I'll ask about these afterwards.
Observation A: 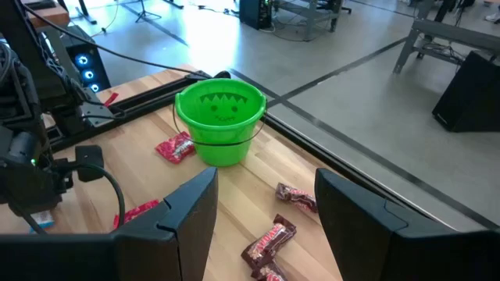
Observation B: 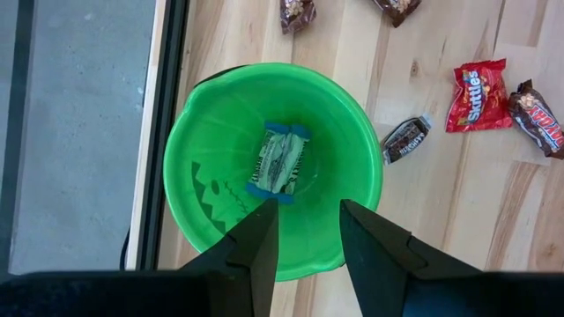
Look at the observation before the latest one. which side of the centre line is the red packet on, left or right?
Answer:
Left.
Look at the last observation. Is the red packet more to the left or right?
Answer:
Right.
